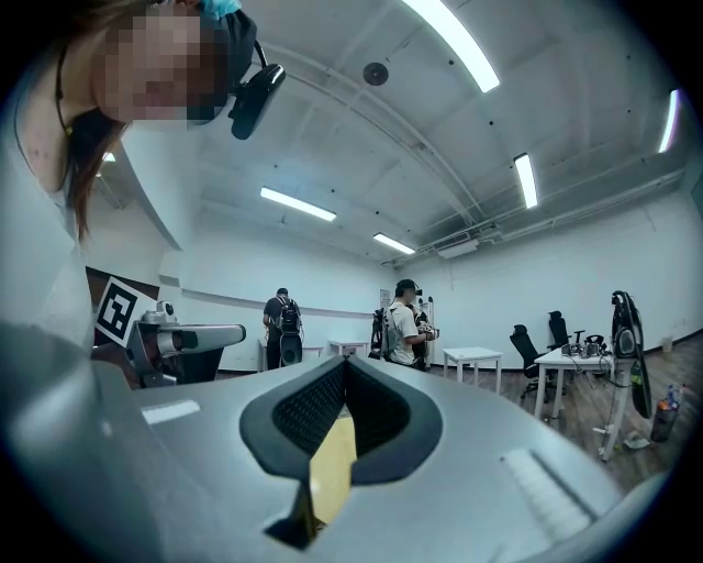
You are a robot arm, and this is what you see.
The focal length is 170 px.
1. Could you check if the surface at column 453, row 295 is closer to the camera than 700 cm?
yes
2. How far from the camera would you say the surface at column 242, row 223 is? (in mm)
2865 mm
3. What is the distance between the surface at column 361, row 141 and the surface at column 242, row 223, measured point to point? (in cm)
261.1 cm
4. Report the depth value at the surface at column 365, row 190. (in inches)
102.1 in
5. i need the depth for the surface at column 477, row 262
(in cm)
308.4 cm
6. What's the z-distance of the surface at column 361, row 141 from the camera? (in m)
1.806 m
